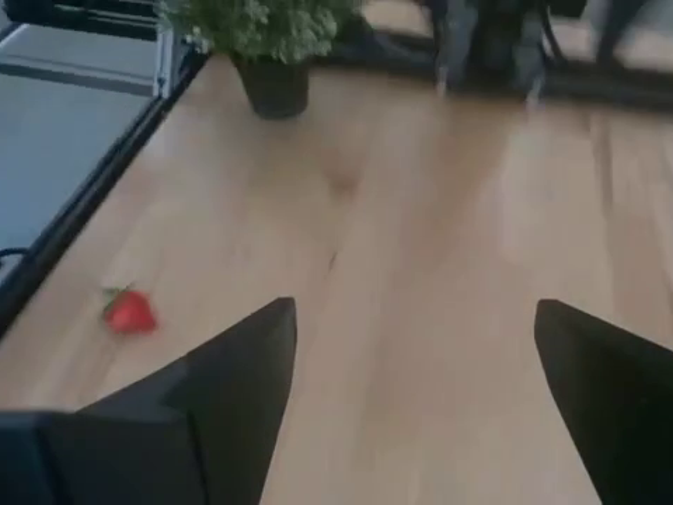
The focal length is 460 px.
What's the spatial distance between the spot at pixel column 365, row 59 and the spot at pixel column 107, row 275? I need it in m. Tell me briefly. Roughly 0.376 m in a straight line.
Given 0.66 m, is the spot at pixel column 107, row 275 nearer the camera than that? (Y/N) Y
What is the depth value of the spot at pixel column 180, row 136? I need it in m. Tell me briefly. Looks like 0.490 m.
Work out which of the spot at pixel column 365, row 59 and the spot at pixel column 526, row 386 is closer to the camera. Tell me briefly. Should be the spot at pixel column 526, row 386.
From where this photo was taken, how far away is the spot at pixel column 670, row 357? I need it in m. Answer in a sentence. It's 0.073 m away.
